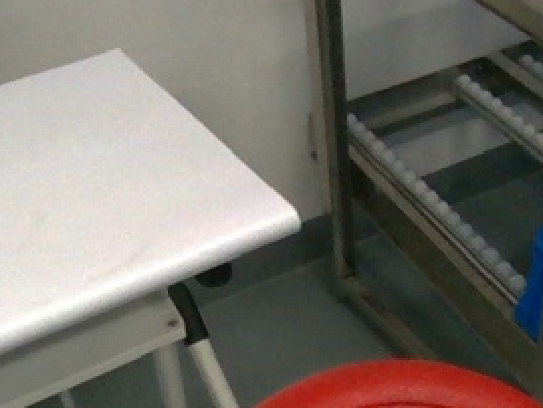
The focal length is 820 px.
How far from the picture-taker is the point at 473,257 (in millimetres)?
1351

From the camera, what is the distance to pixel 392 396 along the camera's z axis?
0.06 metres

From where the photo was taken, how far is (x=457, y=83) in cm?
174.1

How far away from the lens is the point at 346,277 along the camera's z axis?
1.64 meters

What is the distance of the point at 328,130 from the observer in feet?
4.83

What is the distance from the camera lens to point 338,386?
65 mm

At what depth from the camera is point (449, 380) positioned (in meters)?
0.07

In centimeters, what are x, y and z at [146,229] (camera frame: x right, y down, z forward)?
(-11.0, 2.4, 74.0)

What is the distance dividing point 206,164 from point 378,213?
0.74 meters

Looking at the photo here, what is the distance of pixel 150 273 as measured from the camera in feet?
2.26

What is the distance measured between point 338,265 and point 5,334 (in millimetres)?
1050

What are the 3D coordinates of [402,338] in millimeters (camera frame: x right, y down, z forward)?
(246, 249, 1491)

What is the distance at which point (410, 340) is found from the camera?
147.7 cm

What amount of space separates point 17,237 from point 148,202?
0.12 meters

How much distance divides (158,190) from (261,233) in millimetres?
127

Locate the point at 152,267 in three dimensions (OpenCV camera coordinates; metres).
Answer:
(-0.099, 0.054, 0.692)
